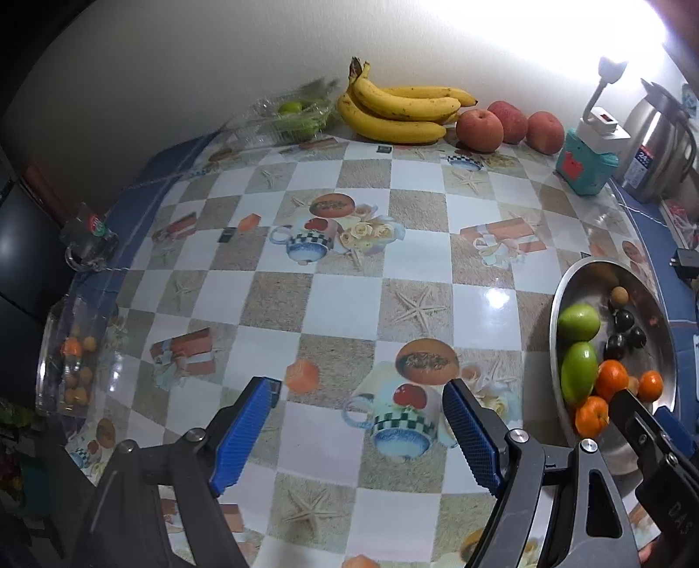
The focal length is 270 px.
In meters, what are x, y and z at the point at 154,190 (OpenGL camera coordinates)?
(-0.404, 0.238, -0.394)

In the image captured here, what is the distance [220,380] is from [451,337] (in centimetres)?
21.3

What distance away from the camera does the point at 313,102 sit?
37.1 cm

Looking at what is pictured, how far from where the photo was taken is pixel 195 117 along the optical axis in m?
0.424

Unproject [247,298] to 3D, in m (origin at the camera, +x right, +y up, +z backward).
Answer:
(-0.108, 0.009, -0.257)

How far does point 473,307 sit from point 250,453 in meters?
0.235

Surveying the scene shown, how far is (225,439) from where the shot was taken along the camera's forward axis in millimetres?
69

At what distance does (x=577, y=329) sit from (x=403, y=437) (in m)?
0.178

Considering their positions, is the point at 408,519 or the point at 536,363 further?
the point at 536,363

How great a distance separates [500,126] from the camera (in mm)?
279

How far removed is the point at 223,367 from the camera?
0.228 metres

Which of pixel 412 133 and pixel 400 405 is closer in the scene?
pixel 400 405

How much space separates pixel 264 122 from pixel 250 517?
0.524 metres

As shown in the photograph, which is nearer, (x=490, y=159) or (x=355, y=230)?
(x=355, y=230)

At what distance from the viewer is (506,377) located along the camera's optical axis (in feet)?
0.647

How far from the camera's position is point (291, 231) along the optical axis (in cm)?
28.6

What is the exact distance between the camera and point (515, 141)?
1.066ft

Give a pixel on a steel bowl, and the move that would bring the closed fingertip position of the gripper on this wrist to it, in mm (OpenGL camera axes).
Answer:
(568,280), offset (201, 60, -61)
